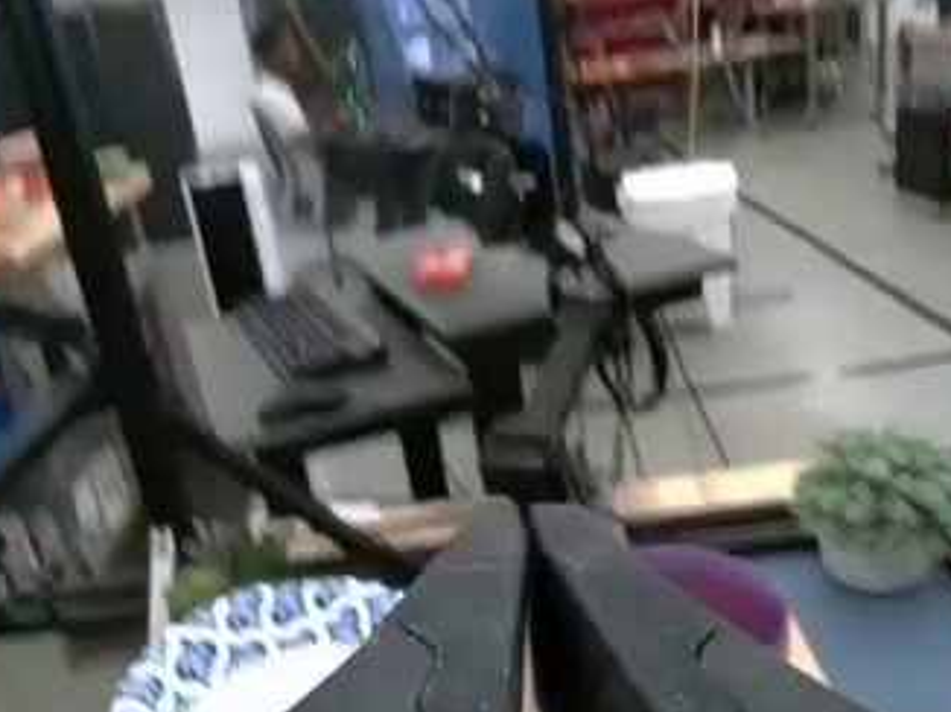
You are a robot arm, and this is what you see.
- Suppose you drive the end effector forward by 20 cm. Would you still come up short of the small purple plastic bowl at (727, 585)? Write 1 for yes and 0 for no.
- 1
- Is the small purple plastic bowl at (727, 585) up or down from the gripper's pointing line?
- In the tool frame, the vertical direction toward the small purple plastic bowl at (727, 585) is down.
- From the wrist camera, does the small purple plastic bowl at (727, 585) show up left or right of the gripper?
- With respect to the fingers, the small purple plastic bowl at (727, 585) is located on the right.
